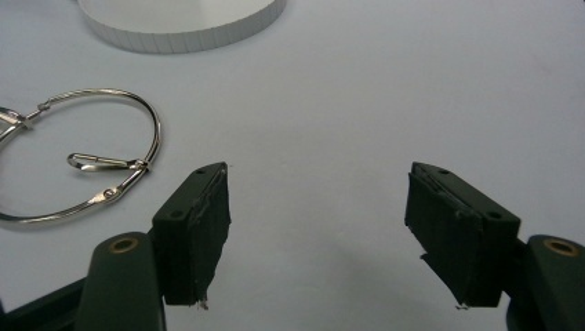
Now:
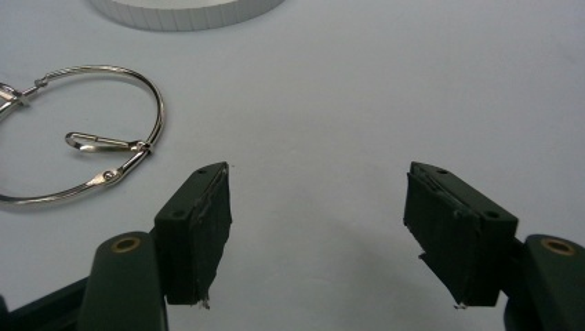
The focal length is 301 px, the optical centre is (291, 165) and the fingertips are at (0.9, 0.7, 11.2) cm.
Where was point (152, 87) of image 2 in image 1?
[149, 108]
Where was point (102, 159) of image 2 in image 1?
[103, 178]
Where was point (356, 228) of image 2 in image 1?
[349, 236]
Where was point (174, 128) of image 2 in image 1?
[171, 147]
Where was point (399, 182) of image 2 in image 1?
[393, 188]
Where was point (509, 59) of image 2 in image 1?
[490, 71]
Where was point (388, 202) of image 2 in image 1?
[381, 209]
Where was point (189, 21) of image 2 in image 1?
[184, 43]
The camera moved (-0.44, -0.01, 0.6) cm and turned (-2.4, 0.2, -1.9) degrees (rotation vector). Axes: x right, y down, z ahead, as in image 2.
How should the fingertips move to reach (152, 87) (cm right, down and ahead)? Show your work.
In image 1: (149, 108)
Lens distortion: small
Corrected for the turn = (149, 108) rotated by (2.4, -0.2, 1.9) degrees = (149, 90)
Shift in x = 149 − 152 = -3 px, too small to triangulate
Estimated depth ≈ 16.7 cm
Right of the camera = (x − centre x) × depth ÷ focal length = (152 − 291) × 16.7 ÷ 301 = -7.7 cm
Down from the camera = (y − centre y) × depth ÷ focal length = (87 − 165) × 16.7 ÷ 301 = -4.3 cm
From the fingertips = (right, down, depth) − fingertips = (-7.7, -4.3, 16.7) − (0.9, 0.7, 11.2) = (-8.6, -5.0, 5.5) cm
Between the fingers? no
